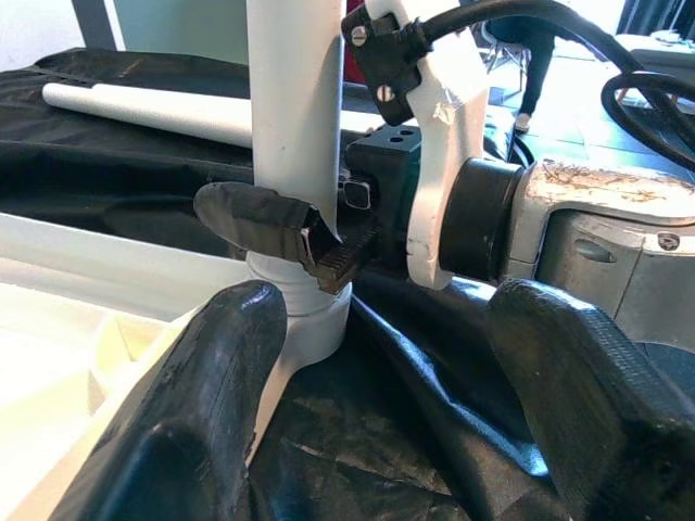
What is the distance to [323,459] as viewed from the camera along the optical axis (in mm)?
180

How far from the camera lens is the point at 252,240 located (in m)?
0.173

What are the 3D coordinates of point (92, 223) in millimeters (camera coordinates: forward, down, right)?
(307, -26, -181)

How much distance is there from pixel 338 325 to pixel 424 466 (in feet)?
0.243

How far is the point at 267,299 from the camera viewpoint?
0.092 meters

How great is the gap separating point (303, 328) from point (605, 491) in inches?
6.01

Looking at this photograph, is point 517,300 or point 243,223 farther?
point 243,223

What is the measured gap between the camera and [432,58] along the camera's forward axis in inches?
5.35

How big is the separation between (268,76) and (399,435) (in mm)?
152

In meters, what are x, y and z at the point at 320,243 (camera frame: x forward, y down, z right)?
(0.160, -0.006, -0.011)

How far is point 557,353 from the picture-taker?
7.4cm

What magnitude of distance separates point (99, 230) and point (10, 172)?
3.62 inches

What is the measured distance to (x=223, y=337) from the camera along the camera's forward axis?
0.072 m

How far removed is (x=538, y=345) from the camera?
81 mm

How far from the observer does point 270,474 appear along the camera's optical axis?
17.5 cm

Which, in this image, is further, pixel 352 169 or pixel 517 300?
pixel 352 169

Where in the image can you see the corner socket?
[300,316]

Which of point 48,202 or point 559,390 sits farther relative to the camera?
point 48,202
